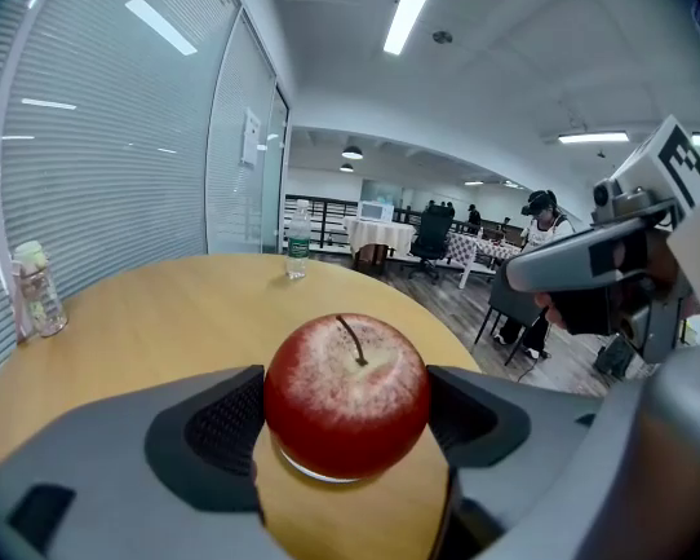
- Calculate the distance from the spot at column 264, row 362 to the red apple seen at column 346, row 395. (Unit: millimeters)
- 270 mm.
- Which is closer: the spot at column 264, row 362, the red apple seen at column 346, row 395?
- The red apple seen at column 346, row 395.
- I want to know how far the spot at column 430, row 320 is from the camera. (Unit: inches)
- 18.0 in.
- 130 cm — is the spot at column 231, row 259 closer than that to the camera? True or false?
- True.
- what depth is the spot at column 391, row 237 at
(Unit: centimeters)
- 230.0 cm.
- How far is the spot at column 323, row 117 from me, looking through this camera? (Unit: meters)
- 2.482 m.
